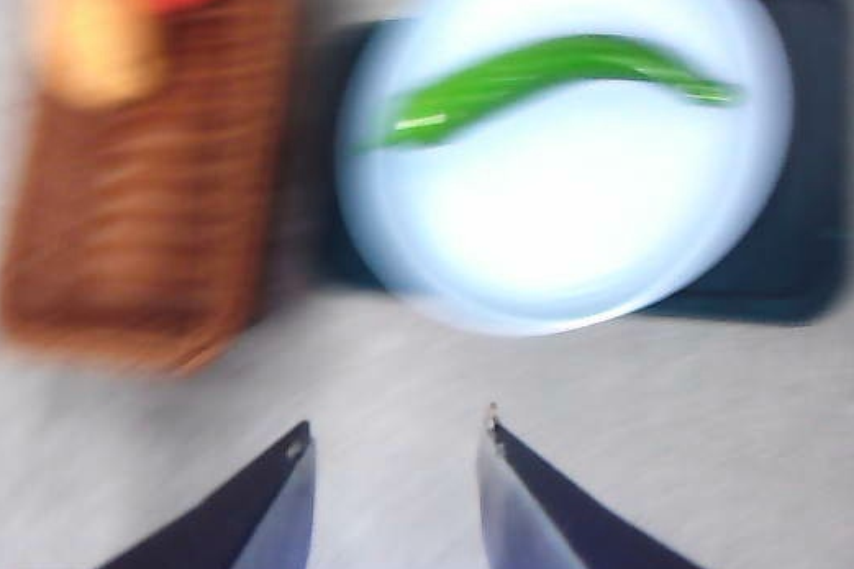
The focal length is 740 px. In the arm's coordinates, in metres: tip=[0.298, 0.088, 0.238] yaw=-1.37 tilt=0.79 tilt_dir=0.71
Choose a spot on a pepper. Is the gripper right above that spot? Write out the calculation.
Pepper: pixel (459, 99)
Where the gripper would land: (617, 494)
Gap right in the image ≈ -0.055 m
Gap up in the image ≈ 0.190 m
Image right, in the arm's axes = (cos(yaw), sin(yaw)) = (cos(-1.37), sin(-1.37)) = (0.199, -0.980)
Image up, in the arm's axes = (-sin(yaw), cos(yaw)) = (0.980, 0.199)
Move = gap right * image right + gap up * image up = -0.055 * (0.199, -0.980) + 0.190 * (0.980, 0.199) = (0.175, 0.092) m
Goal = tip + move = (0.298, 0.088) + (0.175, 0.092) = (0.473, 0.180) m
Distance to move = sqrt(0.175^2 + 0.092^2) = 0.198 m
Lined up (within 0.02 m)? 0.198 >= 0.02, so no
